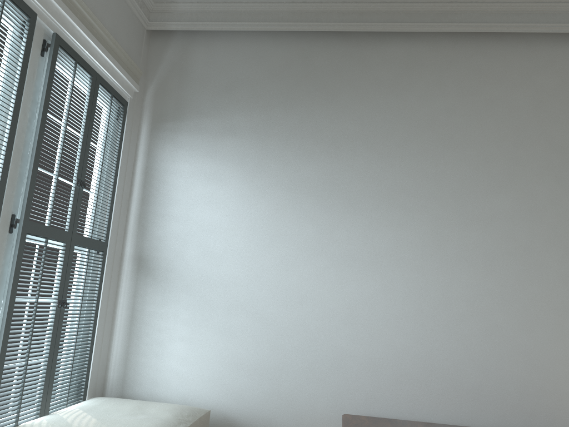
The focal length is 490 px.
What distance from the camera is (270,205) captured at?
333 centimetres

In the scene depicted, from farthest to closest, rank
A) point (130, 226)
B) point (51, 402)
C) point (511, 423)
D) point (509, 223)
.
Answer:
point (130, 226)
point (509, 223)
point (511, 423)
point (51, 402)

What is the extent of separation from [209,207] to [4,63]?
1506 mm

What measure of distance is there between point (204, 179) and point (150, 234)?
0.53m

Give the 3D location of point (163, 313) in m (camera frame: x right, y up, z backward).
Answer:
(-0.81, -0.67, -3.28)

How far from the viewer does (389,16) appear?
11.1 feet

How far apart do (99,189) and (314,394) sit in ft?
6.04

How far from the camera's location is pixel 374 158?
332cm

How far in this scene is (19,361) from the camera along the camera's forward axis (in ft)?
7.70

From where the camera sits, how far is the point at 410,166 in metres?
3.28

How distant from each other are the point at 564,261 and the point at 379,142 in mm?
1372

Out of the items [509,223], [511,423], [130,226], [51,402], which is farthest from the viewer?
[130,226]

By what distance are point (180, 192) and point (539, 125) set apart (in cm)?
244

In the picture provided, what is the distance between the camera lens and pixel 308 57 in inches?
138

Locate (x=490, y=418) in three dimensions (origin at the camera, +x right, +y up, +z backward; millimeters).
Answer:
(1225, -1222, -2932)

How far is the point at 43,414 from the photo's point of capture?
2.56m

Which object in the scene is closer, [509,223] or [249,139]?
[509,223]

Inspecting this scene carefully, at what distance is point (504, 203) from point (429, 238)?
20.7 inches

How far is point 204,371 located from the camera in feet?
10.4

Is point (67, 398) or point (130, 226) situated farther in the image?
point (130, 226)

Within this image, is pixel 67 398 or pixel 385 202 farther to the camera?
pixel 385 202

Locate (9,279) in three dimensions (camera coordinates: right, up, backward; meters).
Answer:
(-1.31, -0.32, -2.35)

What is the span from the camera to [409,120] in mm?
3337
